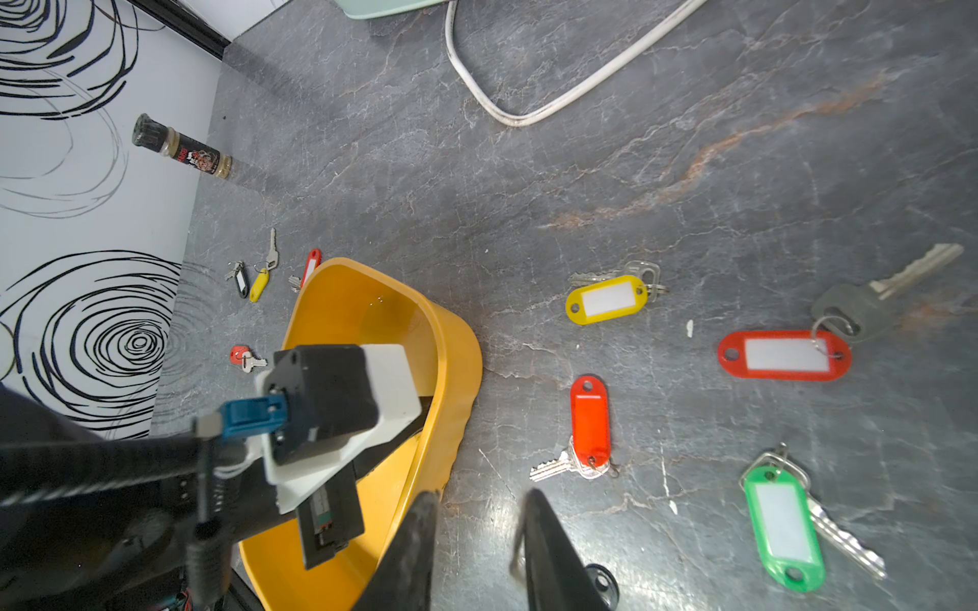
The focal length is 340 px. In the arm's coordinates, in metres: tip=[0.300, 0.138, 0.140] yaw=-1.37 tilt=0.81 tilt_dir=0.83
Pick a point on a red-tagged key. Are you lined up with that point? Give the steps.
Red-tagged key: at (589, 393)
Where the gripper would land if lowered straight down: (598, 427)
Gap right in the picture ≈ -0.004 m
Gap up in the picture ≈ 0.018 m
Picture right, in the arm's axes = (cos(yaw), sin(yaw)) = (cos(-1.37), sin(-1.37)) = (0.199, -0.980)
Picture up, in the arm's axes = (-sin(yaw), cos(yaw)) = (0.980, 0.199)
Move = gap right · picture right + gap up · picture up = -0.004 · (0.199, -0.980) + 0.018 · (0.980, 0.199) = (0.017, 0.008) m
Goal = tip + move = (0.300, 0.138) + (0.017, 0.008) = (0.317, 0.146) m
Length of the move = √(0.017² + 0.008²) = 0.019 m
Lined up (within 0.02 m)? 0.019 < 0.02, so yes
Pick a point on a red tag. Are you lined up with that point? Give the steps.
Red tag: at (762, 355)
Where the gripper would land if lowered straight down: (598, 427)
Gap right in the picture ≈ 0.082 m
Gap up in the picture ≈ 0.040 m
Picture right, in the arm's axes = (cos(yaw), sin(yaw)) = (cos(-1.37), sin(-1.37)) = (0.199, -0.980)
Picture up, in the arm's axes = (-sin(yaw), cos(yaw)) = (0.980, 0.199)
Move = gap right · picture right + gap up · picture up = 0.082 · (0.199, -0.980) + 0.040 · (0.980, 0.199) = (0.056, -0.072) m
Goal = tip + move = (0.300, 0.138) + (0.056, -0.072) = (0.356, 0.066) m
Length of the move = √(0.056² + (-0.072)²) = 0.091 m
Lined up (within 0.02 m)? 0.091 ≥ 0.02, so no
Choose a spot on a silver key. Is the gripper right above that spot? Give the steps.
Silver key: at (853, 304)
Where the gripper would land if lowered straight down: (598, 427)
Gap right in the picture ≈ 0.116 m
Gap up in the picture ≈ 0.060 m
Picture right, in the arm's axes = (cos(yaw), sin(yaw)) = (cos(-1.37), sin(-1.37)) = (0.199, -0.980)
Picture up, in the arm's axes = (-sin(yaw), cos(yaw)) = (0.980, 0.199)
Move = gap right · picture right + gap up · picture up = 0.116 · (0.199, -0.980) + 0.060 · (0.980, 0.199) = (0.082, -0.102) m
Goal = tip + move = (0.300, 0.138) + (0.082, -0.102) = (0.382, 0.036) m
Length of the move = √(0.082² + (-0.102)²) = 0.131 m
Lined up (within 0.02 m)? 0.131 ≥ 0.02, so no
